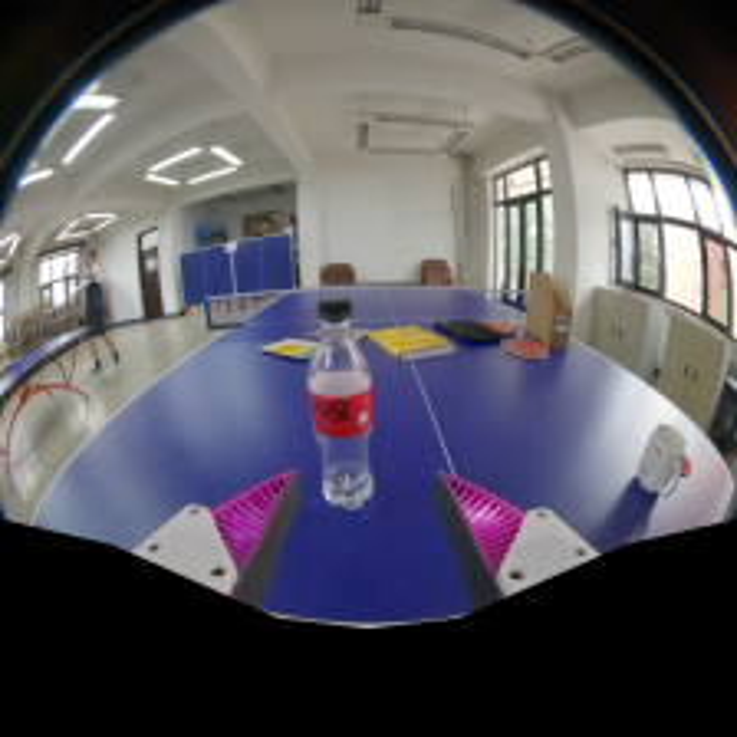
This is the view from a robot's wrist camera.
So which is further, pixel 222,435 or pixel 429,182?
pixel 429,182
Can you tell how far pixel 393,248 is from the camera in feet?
19.8 ft
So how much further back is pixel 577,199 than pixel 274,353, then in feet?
4.0 ft
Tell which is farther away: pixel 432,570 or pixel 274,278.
pixel 274,278
